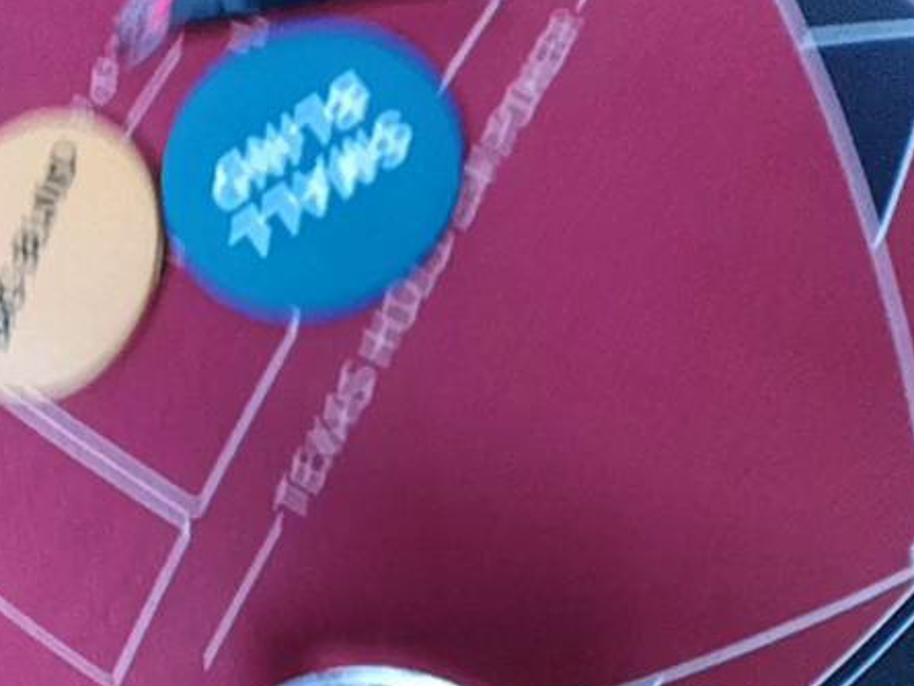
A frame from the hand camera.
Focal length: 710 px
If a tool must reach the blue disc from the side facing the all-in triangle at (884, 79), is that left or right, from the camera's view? right
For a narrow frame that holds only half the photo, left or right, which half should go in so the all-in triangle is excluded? left
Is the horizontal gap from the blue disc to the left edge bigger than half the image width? no
